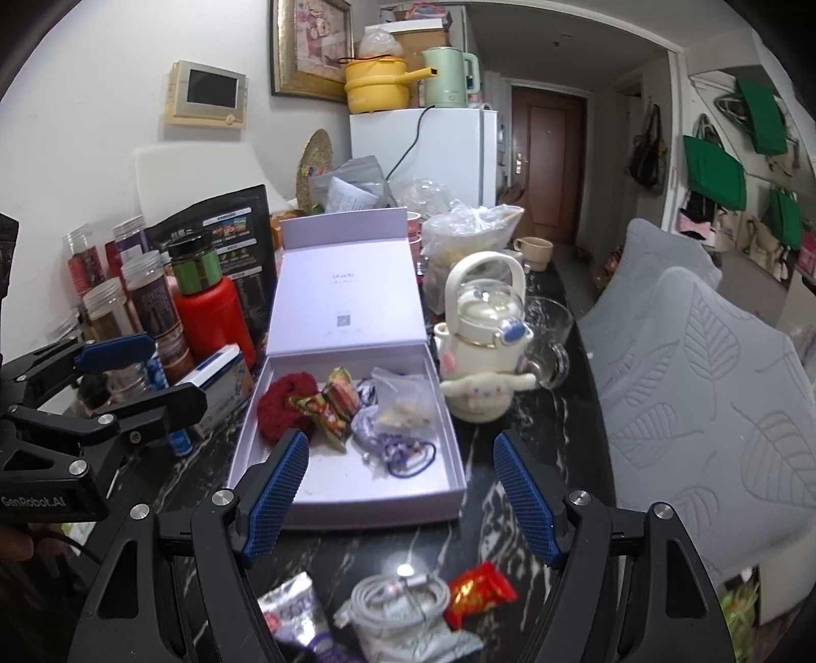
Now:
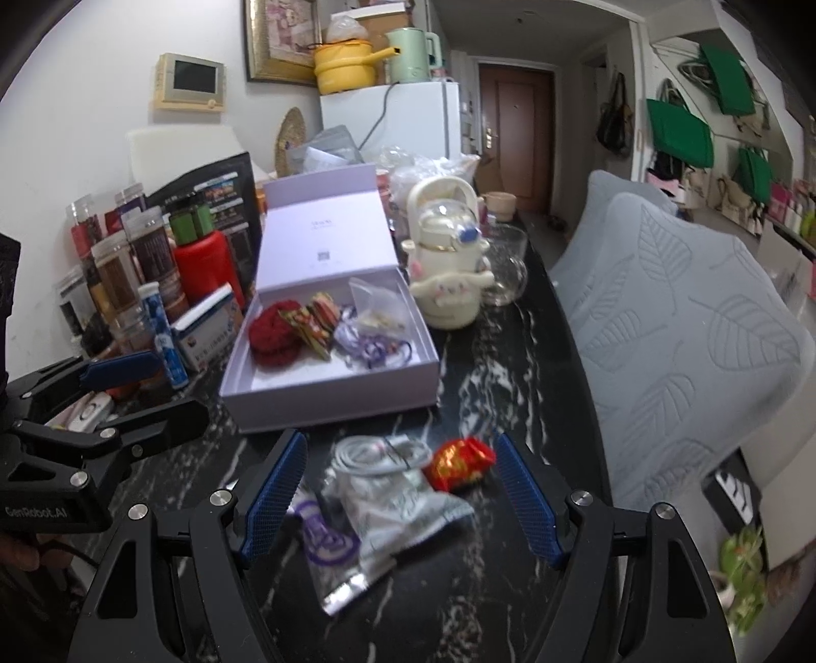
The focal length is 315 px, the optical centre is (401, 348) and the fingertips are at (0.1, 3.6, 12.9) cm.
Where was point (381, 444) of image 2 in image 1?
[398, 585]
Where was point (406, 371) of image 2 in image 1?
[430, 495]
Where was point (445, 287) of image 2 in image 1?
[481, 390]
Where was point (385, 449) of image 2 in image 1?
[402, 589]
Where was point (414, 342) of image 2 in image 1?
[439, 440]
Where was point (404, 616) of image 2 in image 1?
out of view
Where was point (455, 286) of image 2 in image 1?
[492, 389]
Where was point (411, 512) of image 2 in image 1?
[423, 653]
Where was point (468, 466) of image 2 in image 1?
[484, 600]
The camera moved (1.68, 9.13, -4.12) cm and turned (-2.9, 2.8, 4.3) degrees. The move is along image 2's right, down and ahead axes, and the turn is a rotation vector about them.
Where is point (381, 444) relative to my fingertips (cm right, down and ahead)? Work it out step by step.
Same point in image 1: (398, 585)
Lens distortion: too large to triangulate
Depth ~ 23.2 cm
Right of the camera ~ -1.5 cm
Down from the camera ~ 7.3 cm
Offset = (right, down, depth) - fingertips = (-1.5, 7.3, 23.2) - (0.1, 3.6, 12.9) = (-1.6, 3.7, 10.3) cm
Between the fingers? no
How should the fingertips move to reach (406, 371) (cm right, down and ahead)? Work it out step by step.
Same point in image 1: (430, 495)
Lens distortion: too large to triangulate
Depth ~ 29.6 cm
Right of the camera = (x - centre x) * depth / focal length = (406 - 401) * 29.6 / 315 = 0.5 cm
Down from the camera = (y - centre y) * depth / focal length = (371 - 348) * 29.6 / 315 = 2.2 cm
Offset = (right, down, depth) - fingertips = (0.5, 2.2, 29.6) - (0.1, 3.6, 12.9) = (0.4, -1.4, 16.7) cm
Between the fingers? no
